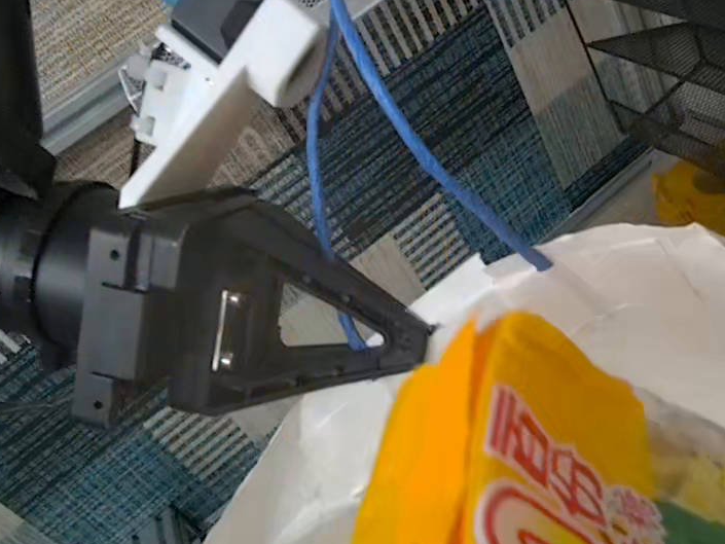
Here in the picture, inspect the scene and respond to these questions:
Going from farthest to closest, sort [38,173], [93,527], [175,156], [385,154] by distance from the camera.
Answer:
[93,527], [385,154], [38,173], [175,156]

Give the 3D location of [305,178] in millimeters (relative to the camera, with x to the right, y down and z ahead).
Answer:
(-56, -93, 717)

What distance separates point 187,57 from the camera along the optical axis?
0.236m

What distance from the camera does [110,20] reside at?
59.9 centimetres

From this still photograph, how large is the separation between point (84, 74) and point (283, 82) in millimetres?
445

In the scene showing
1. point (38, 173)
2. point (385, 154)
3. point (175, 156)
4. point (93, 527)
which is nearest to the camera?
point (175, 156)

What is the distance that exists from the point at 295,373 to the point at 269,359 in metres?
0.014

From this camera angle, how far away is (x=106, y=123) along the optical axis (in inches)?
24.82

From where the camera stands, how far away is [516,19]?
730mm

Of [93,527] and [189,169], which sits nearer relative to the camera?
[189,169]

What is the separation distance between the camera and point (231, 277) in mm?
241

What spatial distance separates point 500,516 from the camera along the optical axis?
0.315 feet

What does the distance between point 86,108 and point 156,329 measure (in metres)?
0.435

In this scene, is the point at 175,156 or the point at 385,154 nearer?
the point at 175,156

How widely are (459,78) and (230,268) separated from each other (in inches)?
21.76

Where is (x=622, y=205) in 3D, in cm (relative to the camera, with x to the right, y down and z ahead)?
(29.8, -7.3, 76.5)

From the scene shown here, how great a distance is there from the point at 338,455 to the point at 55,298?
0.368 feet

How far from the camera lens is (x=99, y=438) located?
758 millimetres

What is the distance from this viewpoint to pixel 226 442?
32.28 inches

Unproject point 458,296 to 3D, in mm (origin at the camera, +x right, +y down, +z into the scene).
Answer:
(34, 7, 243)

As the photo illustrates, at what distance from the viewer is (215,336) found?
243mm

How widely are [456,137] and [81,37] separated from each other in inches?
15.12
